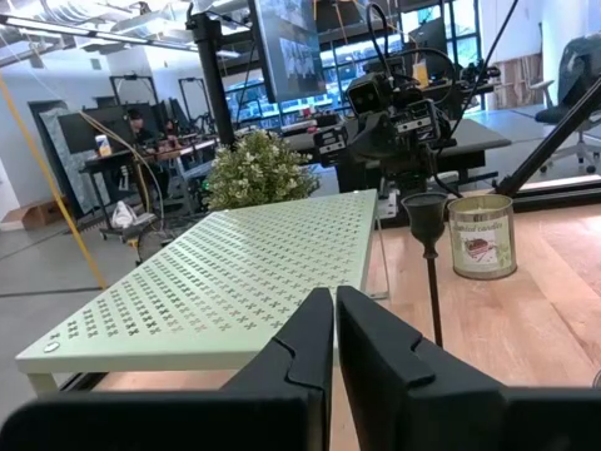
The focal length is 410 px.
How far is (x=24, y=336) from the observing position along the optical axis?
2.528 metres

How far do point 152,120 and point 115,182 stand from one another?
846mm

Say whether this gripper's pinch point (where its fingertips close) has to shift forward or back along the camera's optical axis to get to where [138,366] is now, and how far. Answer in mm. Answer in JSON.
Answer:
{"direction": "forward", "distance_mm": 116}

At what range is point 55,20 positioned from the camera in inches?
159.35

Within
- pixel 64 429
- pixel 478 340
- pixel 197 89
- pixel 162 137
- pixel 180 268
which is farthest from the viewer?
pixel 197 89

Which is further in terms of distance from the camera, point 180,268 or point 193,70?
point 193,70

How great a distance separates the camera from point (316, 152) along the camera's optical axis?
68.3cm

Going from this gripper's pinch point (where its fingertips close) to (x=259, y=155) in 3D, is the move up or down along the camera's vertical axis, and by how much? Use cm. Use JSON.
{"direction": "up", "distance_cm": 13.1}

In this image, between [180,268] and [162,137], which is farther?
[162,137]

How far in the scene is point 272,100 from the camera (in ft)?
3.439

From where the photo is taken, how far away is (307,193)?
26.69 inches

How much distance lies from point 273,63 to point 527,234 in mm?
740

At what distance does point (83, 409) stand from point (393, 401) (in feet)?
0.145

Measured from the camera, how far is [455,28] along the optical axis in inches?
139.50

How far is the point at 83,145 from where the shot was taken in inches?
163.75

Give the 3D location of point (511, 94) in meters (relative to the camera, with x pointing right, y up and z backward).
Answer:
(2.184, 1.356, -4.233)

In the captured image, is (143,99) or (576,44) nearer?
(576,44)

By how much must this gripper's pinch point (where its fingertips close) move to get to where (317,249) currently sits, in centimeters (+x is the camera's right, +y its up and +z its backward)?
(0.6, 0.0, -22.2)

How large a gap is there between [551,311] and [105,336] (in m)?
0.418

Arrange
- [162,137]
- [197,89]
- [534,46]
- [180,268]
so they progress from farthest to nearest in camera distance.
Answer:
1. [197,89]
2. [162,137]
3. [534,46]
4. [180,268]

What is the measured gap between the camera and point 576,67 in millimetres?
3597

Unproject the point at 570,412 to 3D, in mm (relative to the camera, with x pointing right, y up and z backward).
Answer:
(24, -16, -35)

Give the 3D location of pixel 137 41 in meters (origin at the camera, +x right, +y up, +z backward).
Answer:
(-1.880, 2.109, -4.608)

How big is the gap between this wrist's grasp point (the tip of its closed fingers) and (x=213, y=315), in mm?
163

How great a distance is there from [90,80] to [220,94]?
14.879ft

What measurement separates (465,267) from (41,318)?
3041 mm

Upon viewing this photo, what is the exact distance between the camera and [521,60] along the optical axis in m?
4.129
